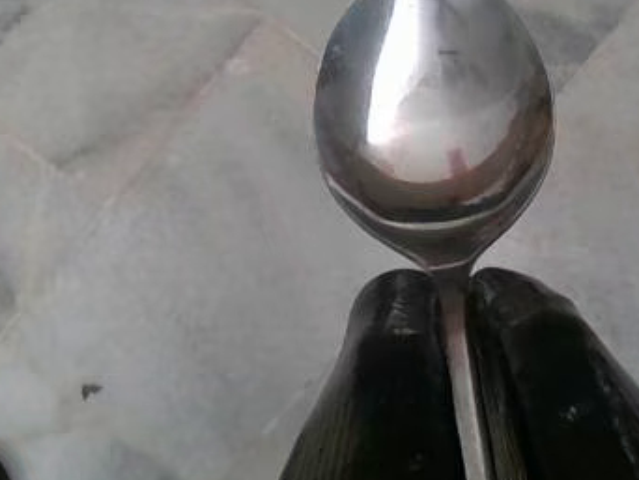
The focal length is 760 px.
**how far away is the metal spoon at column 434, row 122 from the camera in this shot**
10.0 cm

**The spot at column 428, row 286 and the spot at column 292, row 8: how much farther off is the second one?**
68.3 cm

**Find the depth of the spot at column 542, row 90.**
10.4 cm

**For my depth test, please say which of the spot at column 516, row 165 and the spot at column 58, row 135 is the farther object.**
The spot at column 58, row 135

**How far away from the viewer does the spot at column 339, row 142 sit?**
10.6 cm

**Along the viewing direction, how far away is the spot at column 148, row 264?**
72.5 cm

